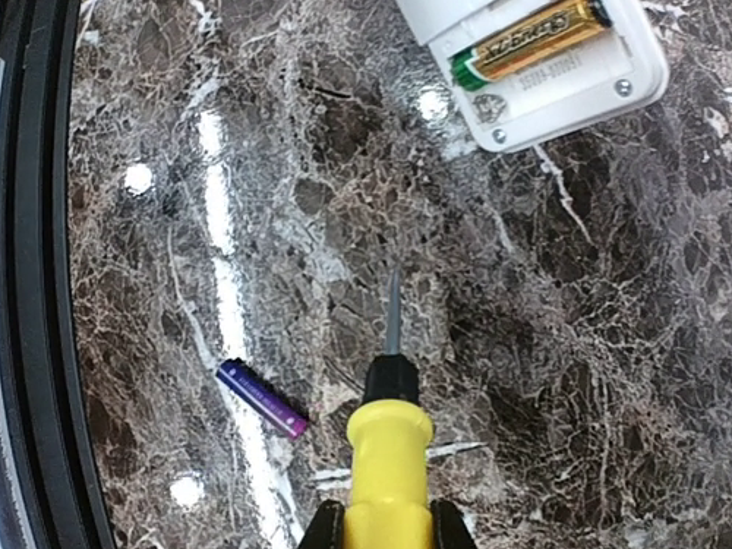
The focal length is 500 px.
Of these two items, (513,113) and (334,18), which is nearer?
(513,113)

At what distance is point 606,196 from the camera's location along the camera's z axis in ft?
0.657

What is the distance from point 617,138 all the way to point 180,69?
0.699 feet

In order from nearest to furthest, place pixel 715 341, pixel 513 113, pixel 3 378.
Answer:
pixel 513 113, pixel 715 341, pixel 3 378

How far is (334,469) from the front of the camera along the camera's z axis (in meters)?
0.199

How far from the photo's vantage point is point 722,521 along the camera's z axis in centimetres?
17.7

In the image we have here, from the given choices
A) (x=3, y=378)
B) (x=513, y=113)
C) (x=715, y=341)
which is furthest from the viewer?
(x=3, y=378)

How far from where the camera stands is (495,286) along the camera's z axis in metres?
0.201

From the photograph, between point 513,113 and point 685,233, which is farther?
point 685,233

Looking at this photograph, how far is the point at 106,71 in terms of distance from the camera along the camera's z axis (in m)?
0.232

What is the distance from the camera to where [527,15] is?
100 mm

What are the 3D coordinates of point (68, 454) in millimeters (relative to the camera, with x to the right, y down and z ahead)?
(-150, 90, 211)

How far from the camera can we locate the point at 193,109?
22.3 centimetres

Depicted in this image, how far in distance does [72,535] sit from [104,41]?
266 mm

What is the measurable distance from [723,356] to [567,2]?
0.181 meters

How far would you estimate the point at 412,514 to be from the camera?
0.082m

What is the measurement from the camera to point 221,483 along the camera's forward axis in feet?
0.666

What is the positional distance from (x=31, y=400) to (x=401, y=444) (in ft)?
0.720

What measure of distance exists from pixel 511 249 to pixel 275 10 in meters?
0.163

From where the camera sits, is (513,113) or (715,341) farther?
(715,341)

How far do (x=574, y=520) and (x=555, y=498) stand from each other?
1.5 cm

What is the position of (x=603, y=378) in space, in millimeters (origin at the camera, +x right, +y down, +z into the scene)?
(100, 44, 192)

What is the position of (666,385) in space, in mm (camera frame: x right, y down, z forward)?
(131, 49, 189)
